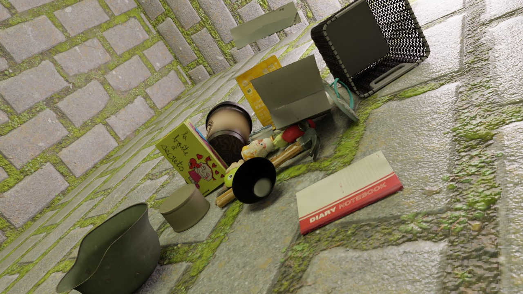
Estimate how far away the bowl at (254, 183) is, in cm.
93.7
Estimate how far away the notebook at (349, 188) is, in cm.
76.0
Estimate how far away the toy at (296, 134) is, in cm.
108.9
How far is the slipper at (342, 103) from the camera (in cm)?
108.8
